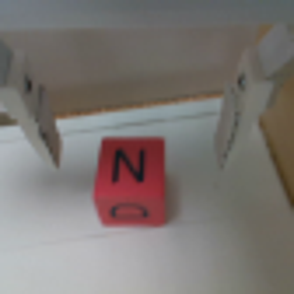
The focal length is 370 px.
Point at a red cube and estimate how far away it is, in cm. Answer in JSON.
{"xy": [127, 180], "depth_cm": 19.3}
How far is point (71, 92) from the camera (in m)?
0.37
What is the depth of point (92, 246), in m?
0.21
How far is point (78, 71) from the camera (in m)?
0.35
